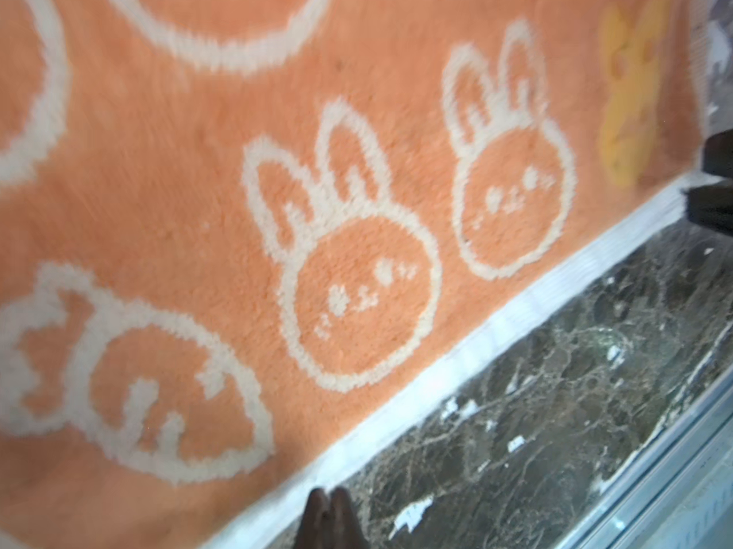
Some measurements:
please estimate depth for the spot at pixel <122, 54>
67 mm.
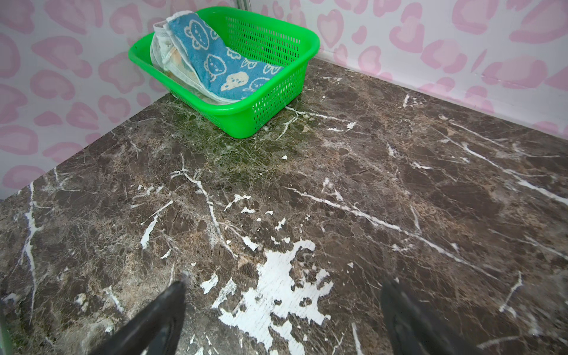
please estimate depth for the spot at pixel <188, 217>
312 mm.
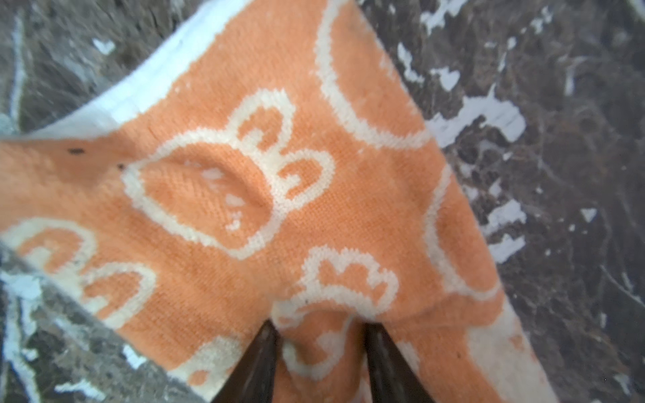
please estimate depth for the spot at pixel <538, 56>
92 mm.
